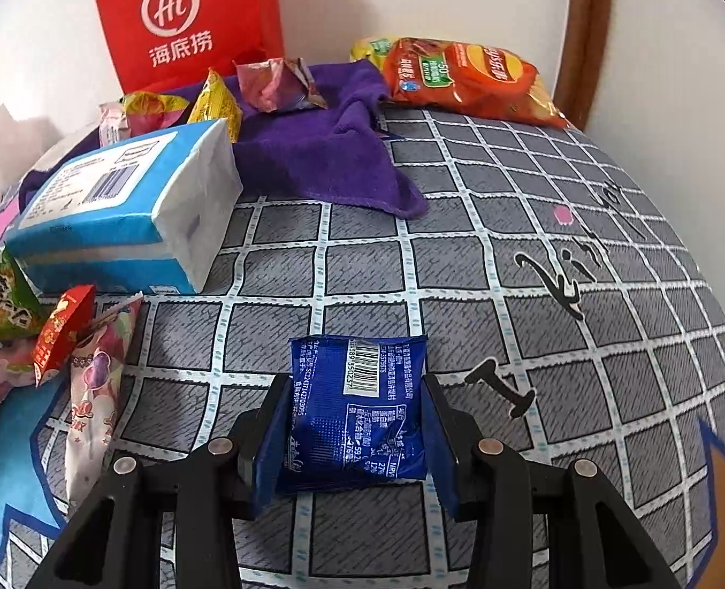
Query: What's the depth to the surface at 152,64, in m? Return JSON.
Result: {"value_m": 0.286}
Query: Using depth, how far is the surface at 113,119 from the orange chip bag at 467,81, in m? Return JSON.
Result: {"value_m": 0.344}
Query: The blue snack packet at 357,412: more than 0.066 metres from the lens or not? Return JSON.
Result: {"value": true}
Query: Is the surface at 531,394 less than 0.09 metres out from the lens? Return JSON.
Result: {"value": false}
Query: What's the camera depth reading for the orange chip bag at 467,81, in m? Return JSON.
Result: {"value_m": 0.262}
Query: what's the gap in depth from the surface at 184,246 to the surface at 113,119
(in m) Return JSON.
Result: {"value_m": 0.080}
